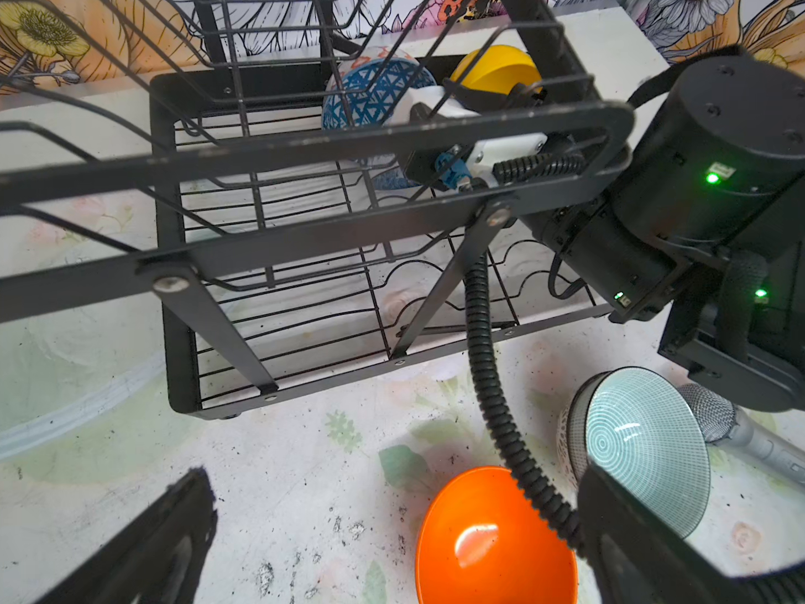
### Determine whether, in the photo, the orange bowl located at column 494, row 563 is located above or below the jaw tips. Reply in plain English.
In the photo, the orange bowl located at column 494, row 563 is below the jaw tips.

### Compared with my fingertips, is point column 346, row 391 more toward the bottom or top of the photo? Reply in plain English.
Point column 346, row 391 is nearer the top of the photo than the fingertips.

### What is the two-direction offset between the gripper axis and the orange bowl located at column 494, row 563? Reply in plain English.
2.9 inches to the right and 8.5 inches down, roughly.

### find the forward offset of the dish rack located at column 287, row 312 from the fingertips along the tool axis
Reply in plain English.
The dish rack located at column 287, row 312: 9.0 inches.

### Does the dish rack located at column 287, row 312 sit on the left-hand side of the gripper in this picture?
yes

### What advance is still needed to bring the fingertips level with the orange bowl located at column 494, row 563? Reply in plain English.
Looks like 3.8 inches.

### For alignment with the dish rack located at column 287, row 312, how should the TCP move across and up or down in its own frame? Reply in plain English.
To line the gripper up with the dish rack located at column 287, row 312 in its own frame, it should move 3.8 inches to the left and 3.5 inches down.

